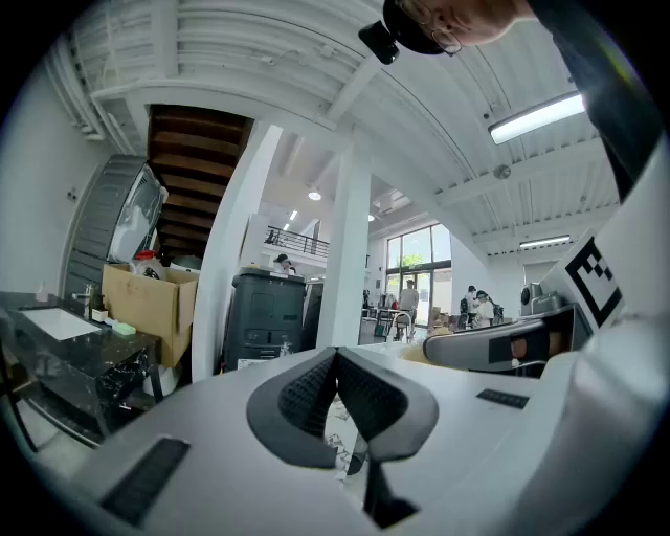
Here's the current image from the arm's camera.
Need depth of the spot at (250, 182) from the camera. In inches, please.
The spot at (250, 182) sits about 51.3 in away.

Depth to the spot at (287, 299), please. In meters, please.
Estimated at 1.166 m.

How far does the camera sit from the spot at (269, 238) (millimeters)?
6137 mm from the camera.

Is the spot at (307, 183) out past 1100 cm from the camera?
No

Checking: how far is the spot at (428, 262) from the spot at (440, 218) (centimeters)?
Close to 366.7 cm.

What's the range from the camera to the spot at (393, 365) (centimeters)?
The camera is 7.4 cm from the spot at (393, 365).

